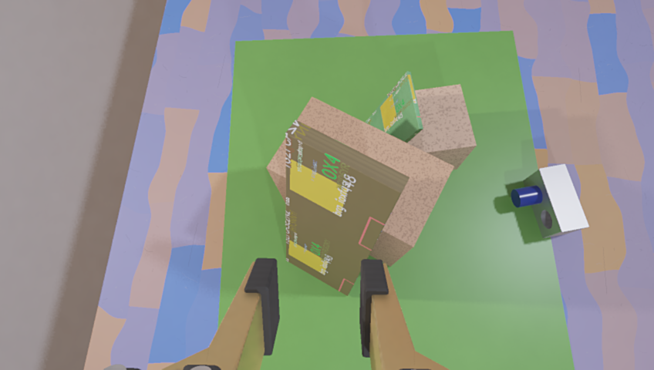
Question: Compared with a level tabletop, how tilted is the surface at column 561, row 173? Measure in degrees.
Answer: 0

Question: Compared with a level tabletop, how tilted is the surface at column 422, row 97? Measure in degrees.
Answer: 0

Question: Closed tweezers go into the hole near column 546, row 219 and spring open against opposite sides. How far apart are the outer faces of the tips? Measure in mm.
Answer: 21

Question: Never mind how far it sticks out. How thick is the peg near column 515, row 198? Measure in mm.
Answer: 21

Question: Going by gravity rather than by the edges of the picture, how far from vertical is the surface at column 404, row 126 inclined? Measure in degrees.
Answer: 19

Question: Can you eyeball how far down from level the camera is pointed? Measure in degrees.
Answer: 73

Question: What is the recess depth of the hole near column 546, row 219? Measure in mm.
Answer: 10

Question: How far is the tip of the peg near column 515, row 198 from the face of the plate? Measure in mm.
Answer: 24

